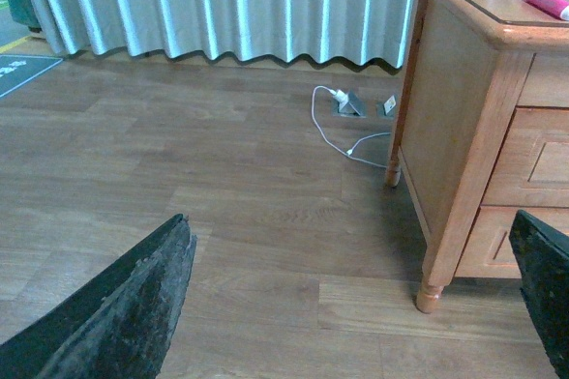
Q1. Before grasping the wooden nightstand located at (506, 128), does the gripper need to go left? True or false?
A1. False

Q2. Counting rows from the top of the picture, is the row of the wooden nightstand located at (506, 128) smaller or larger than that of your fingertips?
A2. Smaller

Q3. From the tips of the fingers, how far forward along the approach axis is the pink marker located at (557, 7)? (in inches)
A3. 13.8in

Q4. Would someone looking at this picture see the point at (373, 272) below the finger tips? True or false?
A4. True

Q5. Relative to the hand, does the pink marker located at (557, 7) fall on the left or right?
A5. Right

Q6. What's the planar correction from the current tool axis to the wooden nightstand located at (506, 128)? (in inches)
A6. 8.8in to the right / 5.4in down

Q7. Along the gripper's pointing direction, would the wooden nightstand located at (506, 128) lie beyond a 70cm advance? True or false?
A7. False

